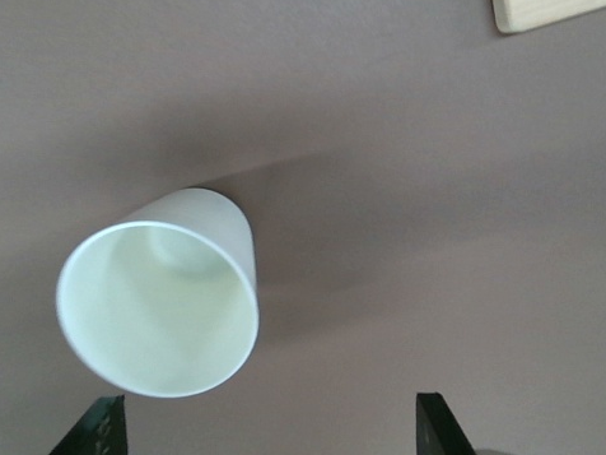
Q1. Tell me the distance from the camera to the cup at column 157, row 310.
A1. 24.3 cm.

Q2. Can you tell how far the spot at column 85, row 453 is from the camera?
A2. 12.2 cm.

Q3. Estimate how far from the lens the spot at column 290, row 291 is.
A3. 27.3 cm.

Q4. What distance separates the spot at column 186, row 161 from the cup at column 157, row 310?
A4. 7.5 cm.

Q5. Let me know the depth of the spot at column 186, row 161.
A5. 24.8 cm.

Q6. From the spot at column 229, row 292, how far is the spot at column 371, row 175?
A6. 9.3 cm.

